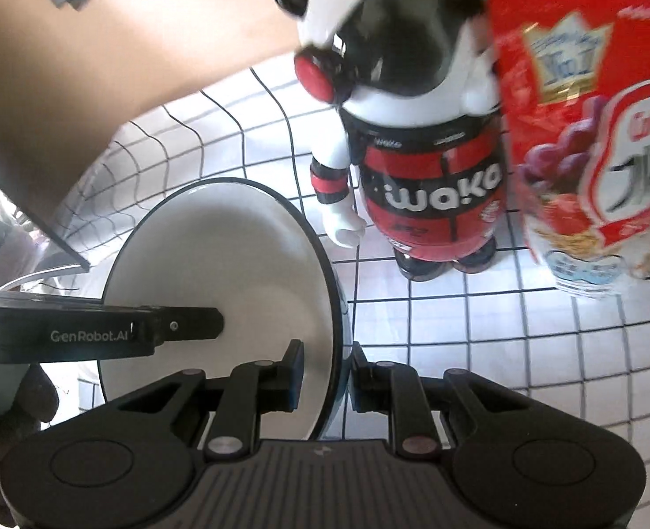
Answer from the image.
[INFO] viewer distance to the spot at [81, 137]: 293 mm
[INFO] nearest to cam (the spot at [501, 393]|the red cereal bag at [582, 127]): the spot at [501, 393]
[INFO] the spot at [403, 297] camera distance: 269 mm
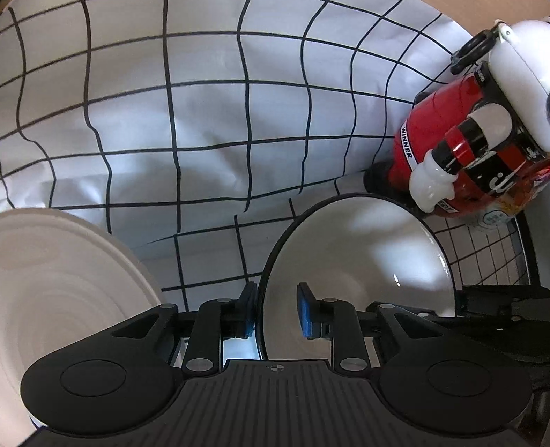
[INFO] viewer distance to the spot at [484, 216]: 229 mm
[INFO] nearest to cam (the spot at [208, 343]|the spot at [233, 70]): the spot at [208, 343]
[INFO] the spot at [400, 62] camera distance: 170 mm
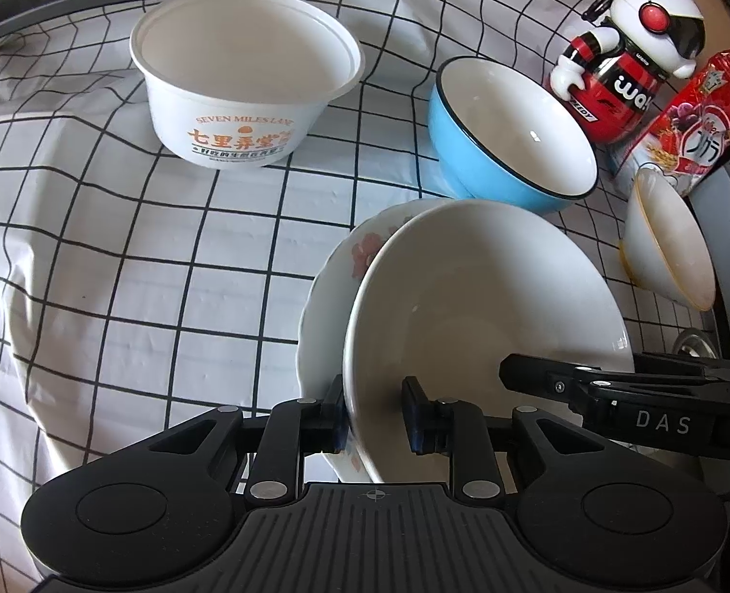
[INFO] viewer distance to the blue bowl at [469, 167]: 204 mm
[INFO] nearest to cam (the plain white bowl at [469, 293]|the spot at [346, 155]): the plain white bowl at [469, 293]
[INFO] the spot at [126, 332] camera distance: 172 mm
